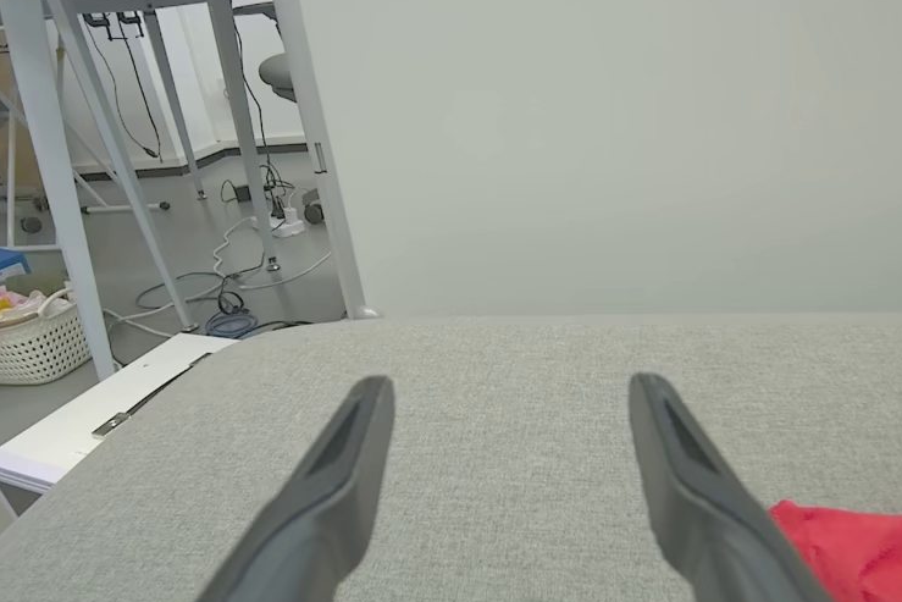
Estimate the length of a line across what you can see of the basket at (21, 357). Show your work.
Real size ≈ 13.5 cm
Opposite edges: (8, 322), (32, 384)
Size in pixels = √((32 - 8)² + (384 - 322)²) = 66 px
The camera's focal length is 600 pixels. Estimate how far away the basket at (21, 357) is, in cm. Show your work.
Distance from the camera = focal length × real size / size in pixels = 600 × 13.5 / 66 = 122.7 cm
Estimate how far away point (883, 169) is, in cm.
56.9
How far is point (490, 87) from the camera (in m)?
0.606
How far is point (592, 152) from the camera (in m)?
0.618
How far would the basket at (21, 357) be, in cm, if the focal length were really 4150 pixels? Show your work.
Distance from the camera = focal length × real size / size in pixels = 4150 × 13.5 / 66 = 848.9 cm
